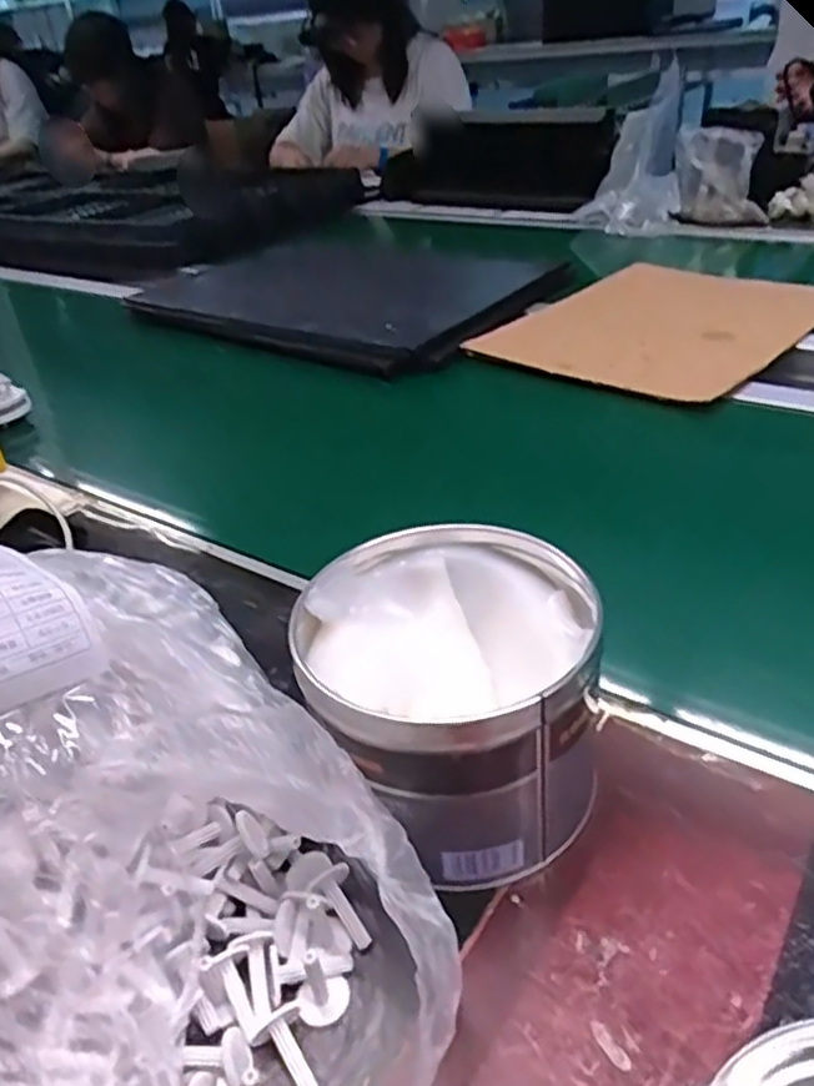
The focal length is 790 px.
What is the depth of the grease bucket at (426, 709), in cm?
35.6
